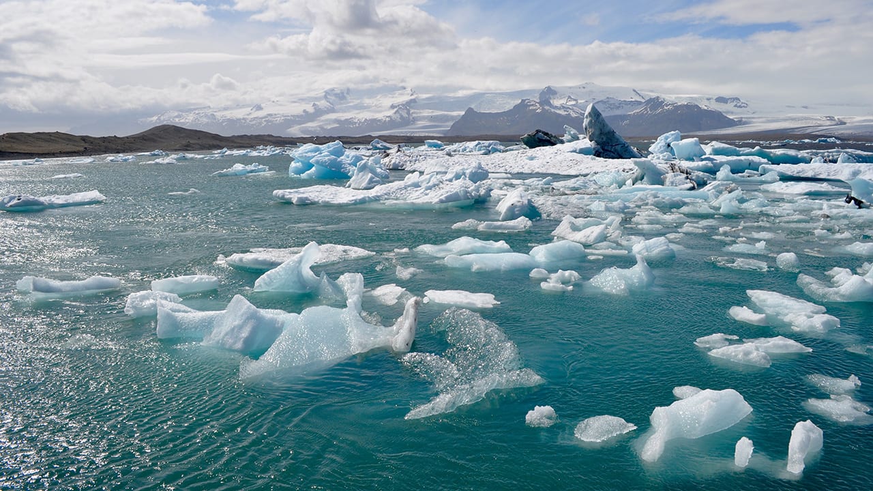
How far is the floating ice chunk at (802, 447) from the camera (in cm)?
373.8
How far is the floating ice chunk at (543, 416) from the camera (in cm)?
424.2
